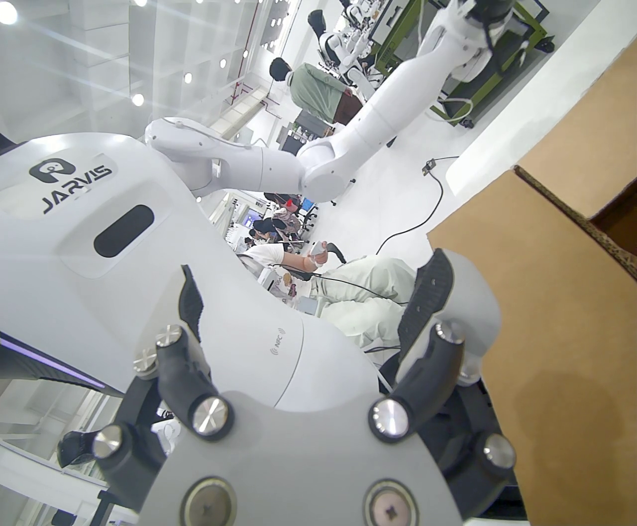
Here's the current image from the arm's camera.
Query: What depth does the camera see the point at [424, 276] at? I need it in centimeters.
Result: The point at [424, 276] sits about 9.6 cm away.
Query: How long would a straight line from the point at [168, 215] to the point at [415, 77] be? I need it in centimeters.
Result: approx 41.3 cm
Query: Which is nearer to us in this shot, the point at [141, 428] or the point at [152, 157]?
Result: The point at [141, 428] is closer to the camera.
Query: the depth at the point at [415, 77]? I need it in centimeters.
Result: Depth: 35.0 cm.
